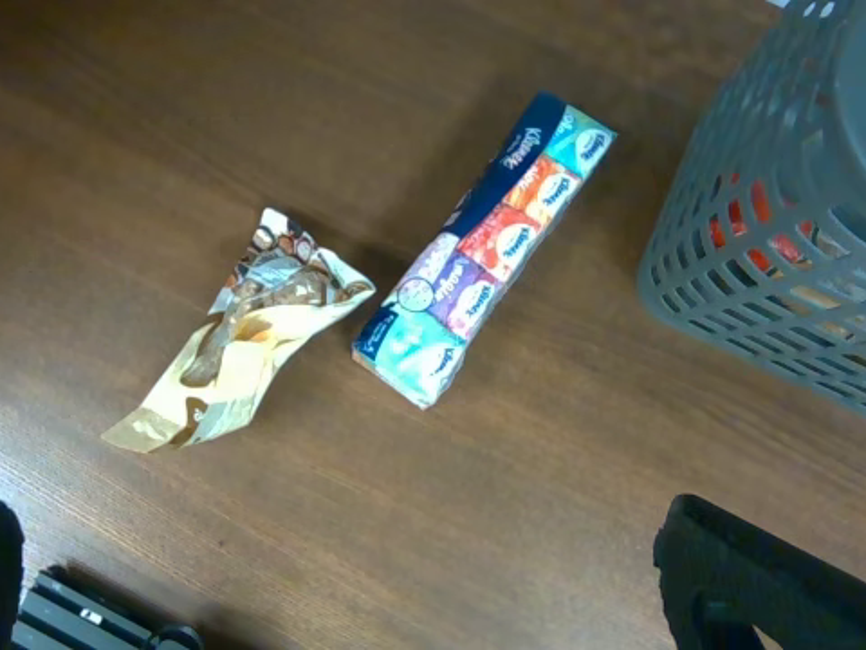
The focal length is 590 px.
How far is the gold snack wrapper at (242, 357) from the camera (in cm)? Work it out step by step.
Physical size ≈ 17.8 cm
Edges: (178, 446), (322, 247)
Size in the image = √((322 − 178)² + (446 − 247)²) = 246 px
Distance = focal length × physical size ÷ size in the image = 590 × 17.8 ÷ 246 = 42.7 cm
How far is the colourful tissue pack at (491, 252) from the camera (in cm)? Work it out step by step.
Physical size ≈ 6.7 cm
Edges: (447, 220), (519, 272)
Size in the image = √((519 − 447)² + (272 − 220)²) = 89 px
Distance = focal length × physical size ÷ size in the image = 590 × 6.7 ÷ 89 = 44.4 cm
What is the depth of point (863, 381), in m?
0.40
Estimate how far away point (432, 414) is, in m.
0.47
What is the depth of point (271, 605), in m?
0.43
